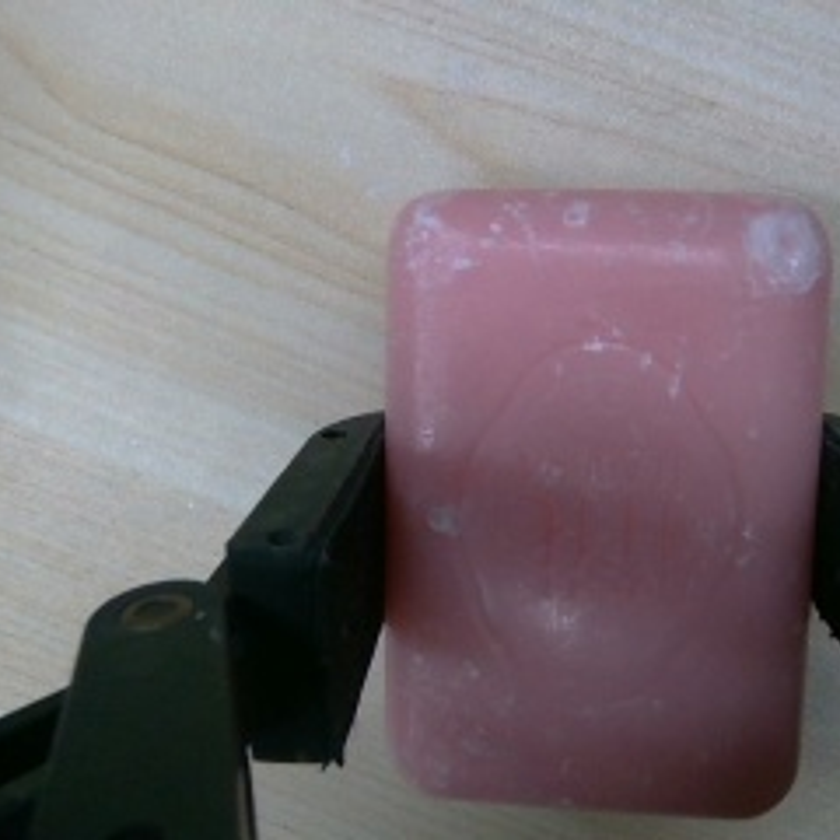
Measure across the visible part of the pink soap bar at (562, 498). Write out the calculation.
Physical size ≈ 4.6 cm
Endpoints: (390, 491), (810, 508)
Apparent size = √((810 - 390)² + (508 - 491)²) = 420 px
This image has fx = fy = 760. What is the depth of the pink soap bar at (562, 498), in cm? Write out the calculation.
Distance from the camera = focal length · physical size / apparent size = 760 · 4.6 / 420 = 8.3 cm
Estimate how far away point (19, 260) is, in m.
0.119
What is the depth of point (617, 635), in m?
0.084
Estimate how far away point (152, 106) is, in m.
0.115
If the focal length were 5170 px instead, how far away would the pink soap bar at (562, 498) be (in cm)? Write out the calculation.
Distance from the camera = focal length · physical size / apparent size = 5170 · 4.6 / 420 = 56.6 cm
